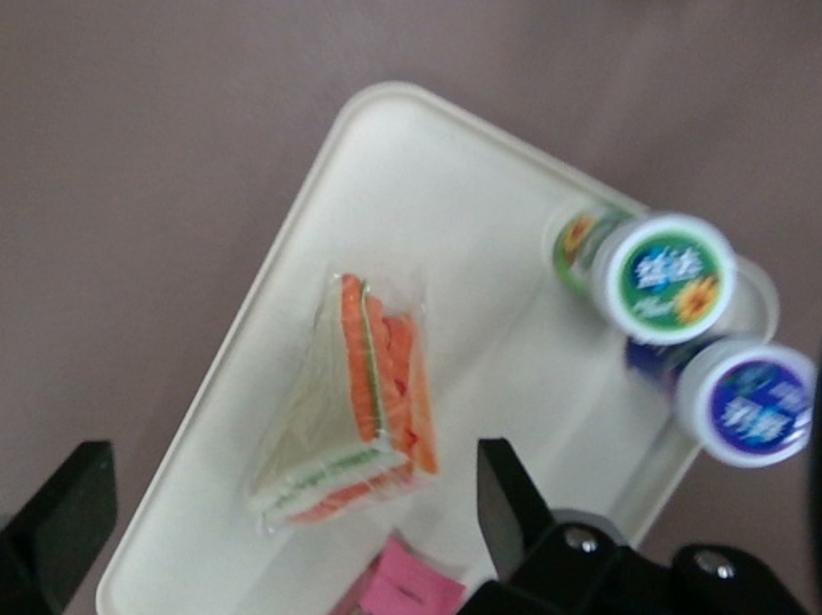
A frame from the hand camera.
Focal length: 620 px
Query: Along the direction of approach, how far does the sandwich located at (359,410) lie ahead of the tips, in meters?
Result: about 0.099 meters
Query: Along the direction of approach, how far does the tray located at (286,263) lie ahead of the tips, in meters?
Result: about 0.200 meters
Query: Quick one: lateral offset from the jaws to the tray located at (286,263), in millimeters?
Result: 22 millimeters left
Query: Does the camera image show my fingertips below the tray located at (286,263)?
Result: yes
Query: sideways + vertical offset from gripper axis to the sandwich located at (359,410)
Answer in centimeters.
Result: 1.7 centimeters right, then 3.4 centimeters down
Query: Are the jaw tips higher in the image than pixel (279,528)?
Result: yes
